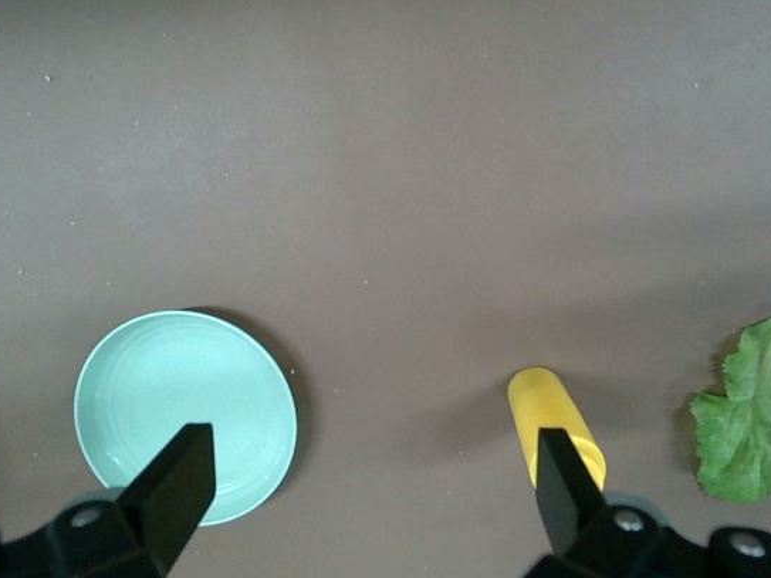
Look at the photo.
> how far the green lettuce leaf seen at x=760, y=415 from gripper fingers
From the end effector fingertips to the green lettuce leaf seen at x=760, y=415 it is 43.5 cm.
> Determine the left-right offset of the mint green plate seen at x=186, y=394 from the fingertips.
Centering the tool tip on the mint green plate seen at x=186, y=394 calls for a sideways translation of 19.3 cm left.
> distance camera the mint green plate seen at x=186, y=394
The scene depth at the mint green plate seen at x=186, y=394 is 49.3 cm.
